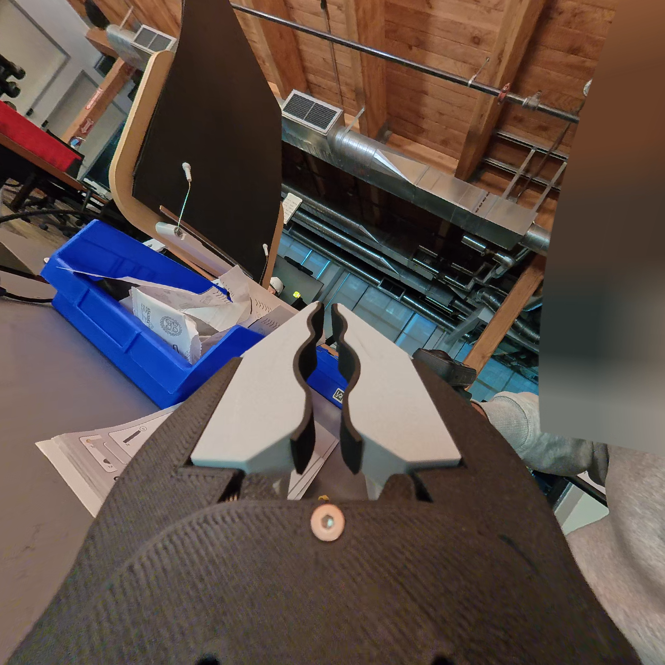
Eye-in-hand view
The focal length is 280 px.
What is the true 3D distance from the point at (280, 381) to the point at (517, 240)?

320.8 centimeters

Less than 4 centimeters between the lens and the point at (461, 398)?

No

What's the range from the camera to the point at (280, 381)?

8.6 centimeters

